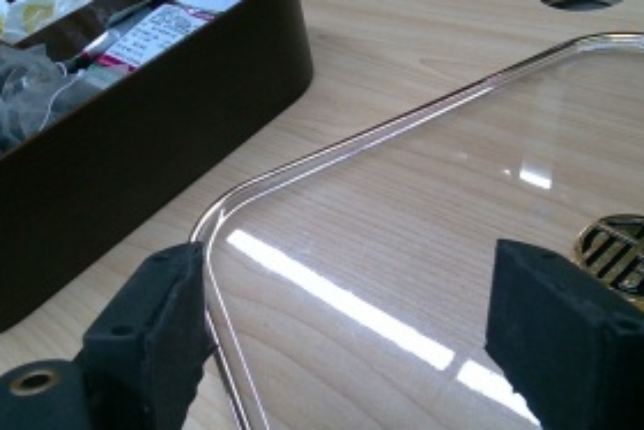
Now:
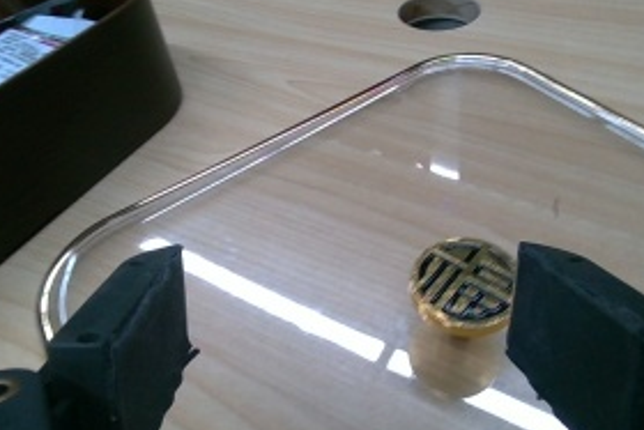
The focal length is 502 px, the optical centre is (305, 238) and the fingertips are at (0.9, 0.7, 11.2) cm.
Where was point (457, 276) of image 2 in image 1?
[626, 252]
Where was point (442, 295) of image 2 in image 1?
[609, 270]
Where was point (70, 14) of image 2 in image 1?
out of view
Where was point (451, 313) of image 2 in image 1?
[622, 289]
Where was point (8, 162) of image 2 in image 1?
[164, 124]
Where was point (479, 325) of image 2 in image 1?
out of view
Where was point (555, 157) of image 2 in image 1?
out of view
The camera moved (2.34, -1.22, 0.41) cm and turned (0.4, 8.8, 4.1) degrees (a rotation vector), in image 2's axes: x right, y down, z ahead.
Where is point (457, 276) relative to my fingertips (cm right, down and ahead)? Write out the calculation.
Match in image 1: (626, 252)
Lens distortion: small
With the camera's turn undone = (626, 252) rotated by (-0.4, -8.8, -4.1) degrees = (527, 236)
Shift in x = 527 − 457 = 70 px
Pixels from centre = 527 − 305 = 222 px
Depth = (focal length × move right − pixels from centre × move ahead) ÷ shift = (502 × 2.34 − 222 × 0.41) ÷ 70 = (1174.68 − 91.02) ÷ 70 = 1083.66 ÷ 70 = 15.5 cm
Right of the camera = (x − centre x) × depth ÷ focal length = (457 − 305) × 15.5 ÷ 502 = 4.7 cm
Down from the camera = (y − centre y) × depth ÷ focal length = (276 − 238) × 15.5 ÷ 502 = 1.2 cm
From the fingertips = (right, down, depth) − fingertips = (4.7, 1.2, 15.5) − (0.9, 0.7, 11.2) = (3.8, 0.5, 4.3) cm
Is that point where the fingertips would close? no
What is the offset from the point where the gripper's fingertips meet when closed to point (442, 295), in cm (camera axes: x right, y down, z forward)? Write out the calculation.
Match in image 1: (609, 270)
Lens distortion: small
With the camera's turn undone = (609, 270) rotated by (-0.4, -8.8, -4.1) degrees = (513, 253)
Shift in x = 513 − 442 = 71 px
Pixels from centre = 513 − 305 = 208 px
Depth = (focal length × move right − pixels from centre × move ahead) ÷ shift = (502 × 2.34 − 208 × 0.41) ÷ 71 = (1174.68 − 85.28) ÷ 71 = 1089.4 ÷ 71 = 15.3 cm
Right of the camera = (x − centre x) × depth ÷ focal length = (442 − 305) × 15.3 ÷ 502 = 4.2 cm
Down from the camera = (y − centre y) × depth ÷ focal length = (295 − 238) × 15.3 ÷ 502 = 1.7 cm
From the fingertips = (right, down, depth) − fingertips = (4.2, 1.7, 15.3) − (0.9, 0.7, 11.2) = (3.3, 1.0, 4.1) cm
Is that point where the fingertips would close? no
